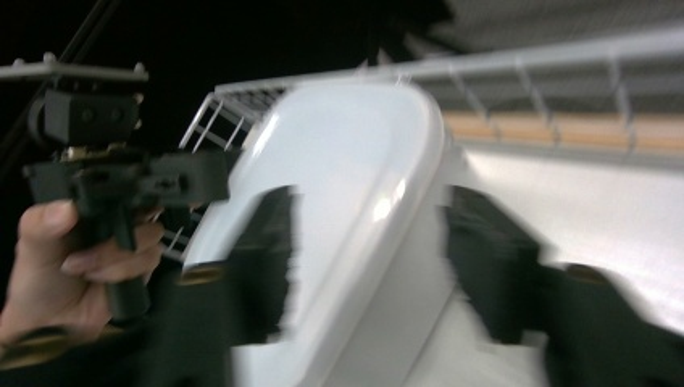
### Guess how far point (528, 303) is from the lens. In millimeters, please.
65

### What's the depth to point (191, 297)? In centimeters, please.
6.2

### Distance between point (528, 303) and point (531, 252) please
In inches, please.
0.4

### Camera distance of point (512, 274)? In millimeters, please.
64

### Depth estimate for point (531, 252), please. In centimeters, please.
6.3

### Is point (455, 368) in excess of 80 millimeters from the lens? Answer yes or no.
yes

